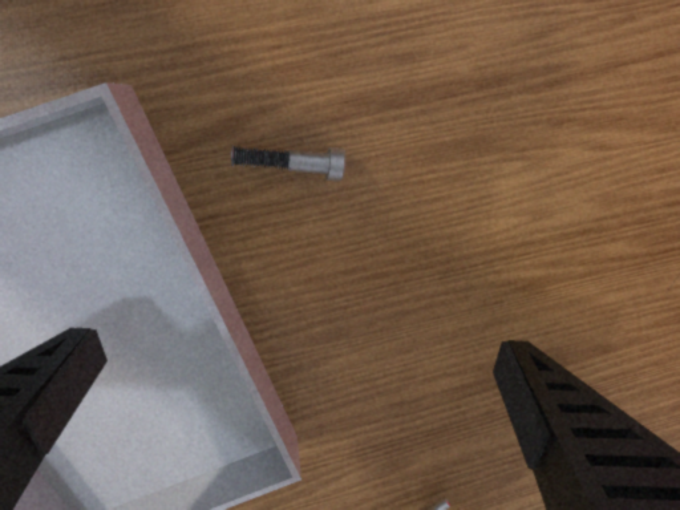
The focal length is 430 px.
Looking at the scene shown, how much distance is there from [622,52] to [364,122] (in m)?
0.081

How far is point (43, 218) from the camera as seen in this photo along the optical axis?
11.7cm

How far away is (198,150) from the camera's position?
12.0 centimetres

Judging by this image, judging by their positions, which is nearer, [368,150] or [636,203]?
[368,150]

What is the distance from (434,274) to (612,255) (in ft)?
0.218

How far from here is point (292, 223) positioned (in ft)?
0.431

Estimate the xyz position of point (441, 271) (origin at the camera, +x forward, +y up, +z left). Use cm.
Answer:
(14.5, -0.6, -3.4)

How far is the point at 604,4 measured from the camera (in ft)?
0.409

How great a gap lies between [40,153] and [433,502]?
0.619ft

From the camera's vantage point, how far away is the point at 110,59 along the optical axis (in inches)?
4.30

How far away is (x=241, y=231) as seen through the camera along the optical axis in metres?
0.130

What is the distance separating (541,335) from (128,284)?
143 mm

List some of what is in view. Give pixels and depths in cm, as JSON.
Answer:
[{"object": "bolt", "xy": [294, 160], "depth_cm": 11.8}, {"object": "tray", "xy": [144, 314], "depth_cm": 13.0}]

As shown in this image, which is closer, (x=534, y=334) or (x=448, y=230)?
(x=448, y=230)

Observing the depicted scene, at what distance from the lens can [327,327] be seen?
0.478 ft

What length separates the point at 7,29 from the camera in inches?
4.09

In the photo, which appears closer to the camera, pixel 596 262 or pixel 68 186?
pixel 68 186

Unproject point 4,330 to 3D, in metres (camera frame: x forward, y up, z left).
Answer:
(0.125, -0.022, 0.097)
